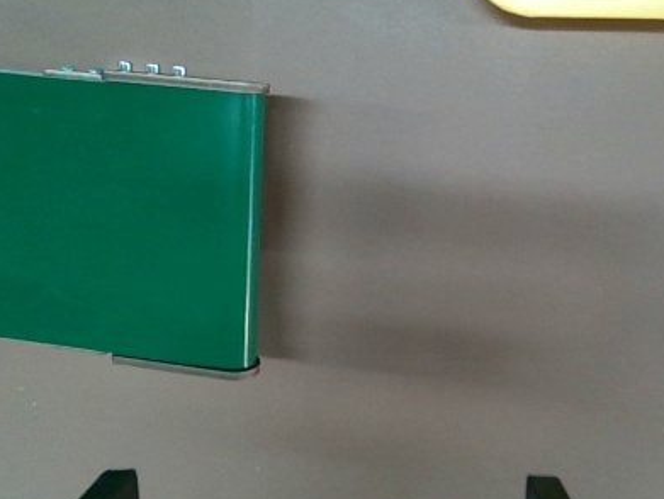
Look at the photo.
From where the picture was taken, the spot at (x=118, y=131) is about 34.3 cm away.
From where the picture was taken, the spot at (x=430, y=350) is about 41.7 cm away.
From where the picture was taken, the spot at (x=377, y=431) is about 44.1 cm away.
